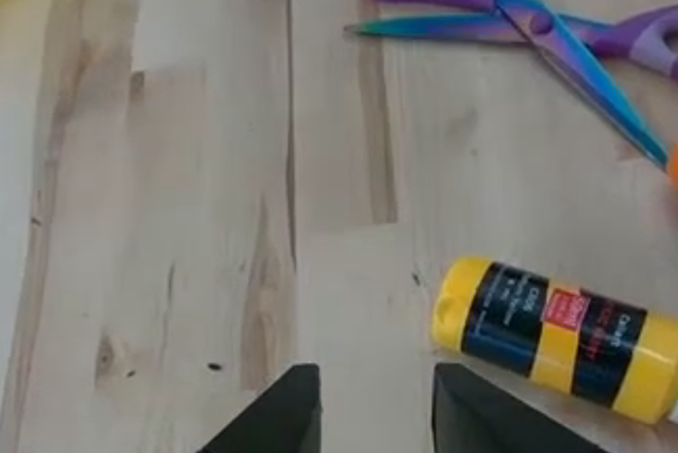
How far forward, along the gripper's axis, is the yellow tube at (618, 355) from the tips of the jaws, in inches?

3.3

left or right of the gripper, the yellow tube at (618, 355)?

right

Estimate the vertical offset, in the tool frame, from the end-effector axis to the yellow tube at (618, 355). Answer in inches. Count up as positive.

-1.5

